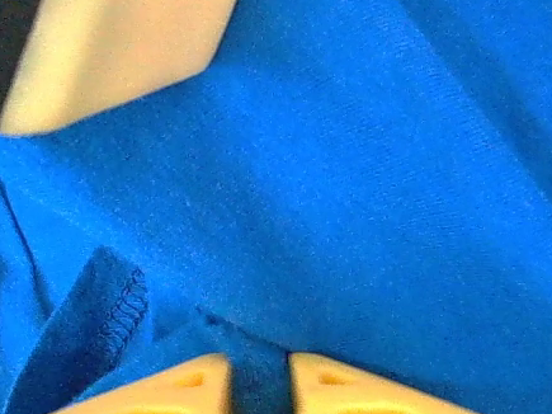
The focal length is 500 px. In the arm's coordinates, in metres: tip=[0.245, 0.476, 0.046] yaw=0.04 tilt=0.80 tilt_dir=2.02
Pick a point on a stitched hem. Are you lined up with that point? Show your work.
Stitched hem: pixel (98, 315)
Where the gripper would land if lowered vertically: (263, 376)
Error right in the image ≈ -0.044 m
Error up in the image ≈ 0.011 m
Image right, in the arm's axes = (cos(yaw), sin(yaw)) = (cos(0.04), sin(0.04)) = (0.999, 0.040)
Image up, in the arm's axes = (-sin(yaw), cos(yaw)) = (-0.040, 0.999)
Move = error right × image right + error up × image up = -0.044 × (0.999, 0.040) + 0.011 × (-0.040, 0.999) = (-0.044, 0.009) m
New position = tip + move = (0.245, 0.476) + (-0.044, 0.009) = (0.201, 0.485) m
Distance to move = √((-0.044)² + 0.009²) = 0.045 m
Lined up (within 0.02 m)? 0.045 ≥ 0.02, so no
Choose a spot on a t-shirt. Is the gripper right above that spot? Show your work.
T-shirt: pixel (383, 144)
Where the gripper would land if lowered vertically: (263, 376)
Error right in the image ≈ 0.026 m
Error up in the image ≈ 0.041 m
Image right, in the arm's axes = (cos(yaw), sin(yaw)) = (cos(0.04), sin(0.04)) = (0.999, 0.040)
Image up, in the arm's axes = (-sin(yaw), cos(yaw)) = (-0.040, 0.999)
Move = error right × image right + error up × image up = 0.026 × (0.999, 0.040) + 0.041 × (-0.040, 0.999) = (0.024, 0.042) m
New position = tip + move = (0.245, 0.476) + (0.024, 0.042) = (0.269, 0.518) m
Distance to move = √(0.024² + 0.042²) = 0.048 m
Lined up (within 0.02 m)? 0.048 ≥ 0.02, so no
